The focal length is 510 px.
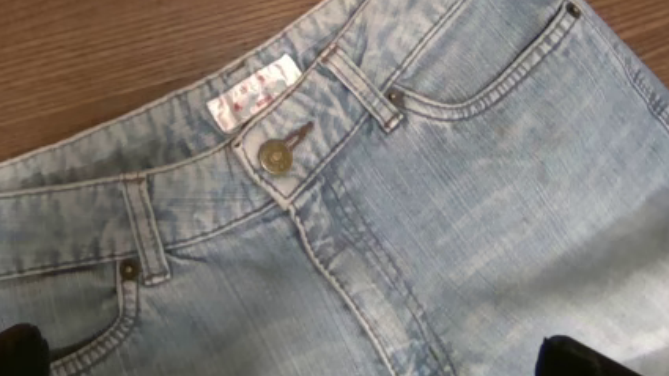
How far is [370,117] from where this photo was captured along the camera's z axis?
27.9 cm

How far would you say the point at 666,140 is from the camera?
318mm

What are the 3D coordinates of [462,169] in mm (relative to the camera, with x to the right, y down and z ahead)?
(70, -11, 290)

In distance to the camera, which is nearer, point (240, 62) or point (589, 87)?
point (240, 62)

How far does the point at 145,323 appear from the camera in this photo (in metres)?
0.256

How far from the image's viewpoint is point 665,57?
1.041 feet

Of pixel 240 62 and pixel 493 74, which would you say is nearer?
pixel 240 62

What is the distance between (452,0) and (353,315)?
0.181 m

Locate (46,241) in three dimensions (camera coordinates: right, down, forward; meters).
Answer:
(-0.143, 0.027, 0.243)

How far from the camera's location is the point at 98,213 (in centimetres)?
24.8

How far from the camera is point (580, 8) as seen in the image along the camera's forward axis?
0.305m

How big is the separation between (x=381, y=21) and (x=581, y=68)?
0.122 meters

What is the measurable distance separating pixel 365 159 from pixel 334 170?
19 millimetres

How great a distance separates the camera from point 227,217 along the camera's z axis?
261mm

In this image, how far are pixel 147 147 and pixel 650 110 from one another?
29.1cm

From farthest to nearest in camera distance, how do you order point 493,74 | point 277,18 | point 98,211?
point 493,74, point 277,18, point 98,211

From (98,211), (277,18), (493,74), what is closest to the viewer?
(98,211)

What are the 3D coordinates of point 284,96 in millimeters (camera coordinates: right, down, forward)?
(-27, -48, 266)

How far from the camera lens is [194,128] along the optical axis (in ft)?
0.851

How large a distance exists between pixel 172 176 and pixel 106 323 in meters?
0.081

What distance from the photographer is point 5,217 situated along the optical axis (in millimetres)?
239

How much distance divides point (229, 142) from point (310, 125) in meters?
0.044

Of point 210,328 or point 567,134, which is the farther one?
point 567,134
